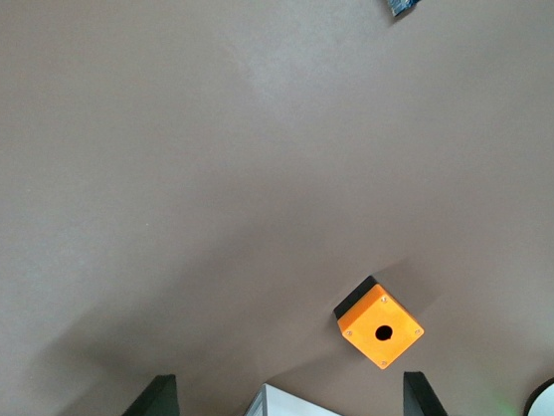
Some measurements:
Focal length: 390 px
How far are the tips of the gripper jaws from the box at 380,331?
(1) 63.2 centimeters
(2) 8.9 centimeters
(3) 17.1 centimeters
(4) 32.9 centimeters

4

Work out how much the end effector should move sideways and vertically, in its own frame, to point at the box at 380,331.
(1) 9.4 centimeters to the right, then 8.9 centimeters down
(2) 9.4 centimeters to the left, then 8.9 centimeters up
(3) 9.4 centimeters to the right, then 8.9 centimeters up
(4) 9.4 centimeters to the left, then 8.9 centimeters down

1

